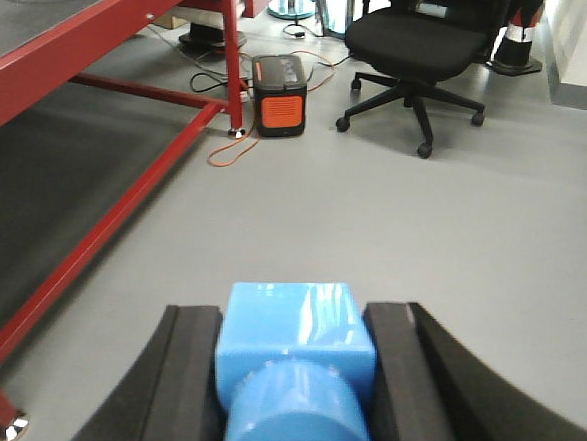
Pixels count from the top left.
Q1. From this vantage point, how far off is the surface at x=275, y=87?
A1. Maybe 198 centimeters.

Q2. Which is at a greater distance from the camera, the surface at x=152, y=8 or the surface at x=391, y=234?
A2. The surface at x=391, y=234 sits farther back.

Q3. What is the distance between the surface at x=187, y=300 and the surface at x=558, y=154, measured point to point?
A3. Approximately 161 centimeters.

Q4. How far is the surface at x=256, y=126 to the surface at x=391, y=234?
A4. About 77 centimeters, straight-line.

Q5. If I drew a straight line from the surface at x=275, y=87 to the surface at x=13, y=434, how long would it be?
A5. Straight line: 141 centimeters.

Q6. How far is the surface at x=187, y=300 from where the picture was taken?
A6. 150 centimeters, roughly.

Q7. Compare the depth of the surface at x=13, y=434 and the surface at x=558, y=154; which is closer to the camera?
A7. It looks like the surface at x=13, y=434 is nearer.

